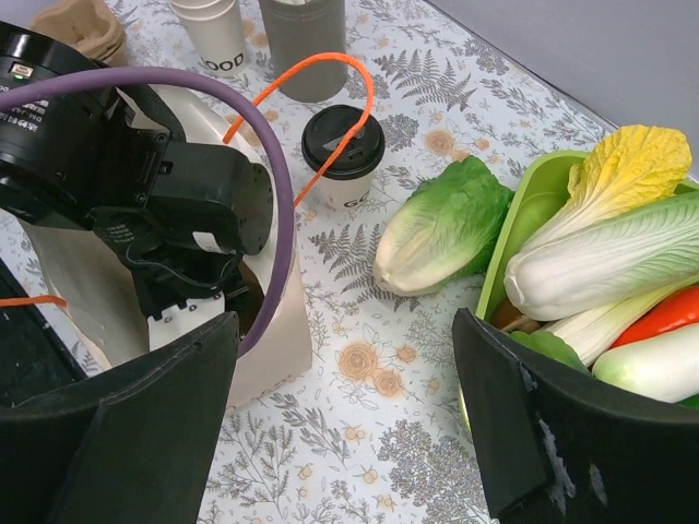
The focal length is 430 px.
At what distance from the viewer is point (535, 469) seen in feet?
0.277

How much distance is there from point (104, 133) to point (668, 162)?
1.605ft

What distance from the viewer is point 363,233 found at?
1.776ft

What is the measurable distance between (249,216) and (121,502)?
0.183 meters

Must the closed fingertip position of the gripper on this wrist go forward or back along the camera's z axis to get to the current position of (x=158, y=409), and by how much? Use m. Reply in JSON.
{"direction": "back", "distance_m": 0.061}

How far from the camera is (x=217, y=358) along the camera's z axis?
4.97 inches

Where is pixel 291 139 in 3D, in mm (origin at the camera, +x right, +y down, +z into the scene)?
(-81, -176, 590)

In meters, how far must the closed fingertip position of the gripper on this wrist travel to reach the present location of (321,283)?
0.372

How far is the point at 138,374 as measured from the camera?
8.9 cm

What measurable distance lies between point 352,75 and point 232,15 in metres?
0.179

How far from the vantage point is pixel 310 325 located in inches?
19.80

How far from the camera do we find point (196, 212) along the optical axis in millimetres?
231

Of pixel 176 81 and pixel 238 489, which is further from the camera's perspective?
pixel 238 489

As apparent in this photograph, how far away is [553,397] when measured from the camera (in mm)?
78

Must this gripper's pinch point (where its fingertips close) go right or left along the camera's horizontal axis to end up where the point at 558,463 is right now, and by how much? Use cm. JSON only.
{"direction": "right", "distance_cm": 3.8}

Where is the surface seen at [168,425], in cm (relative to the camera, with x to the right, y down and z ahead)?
(-3.9, 3.4, 9.3)

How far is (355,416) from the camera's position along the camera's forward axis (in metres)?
0.469

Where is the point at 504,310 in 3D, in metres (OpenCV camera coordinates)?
(0.159, 0.045, 0.441)

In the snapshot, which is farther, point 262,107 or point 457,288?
point 262,107

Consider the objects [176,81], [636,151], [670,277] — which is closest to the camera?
[176,81]

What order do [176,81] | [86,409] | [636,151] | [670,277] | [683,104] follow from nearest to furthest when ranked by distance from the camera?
1. [86,409]
2. [176,81]
3. [670,277]
4. [636,151]
5. [683,104]

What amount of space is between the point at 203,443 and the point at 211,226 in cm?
14.9

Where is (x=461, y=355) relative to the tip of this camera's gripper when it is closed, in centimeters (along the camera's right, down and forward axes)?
(3.8, 1.0, -0.9)

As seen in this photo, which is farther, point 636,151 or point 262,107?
point 262,107

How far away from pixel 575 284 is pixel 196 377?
35.1 cm

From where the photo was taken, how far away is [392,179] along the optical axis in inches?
22.29

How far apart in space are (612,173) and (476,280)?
18.2 centimetres
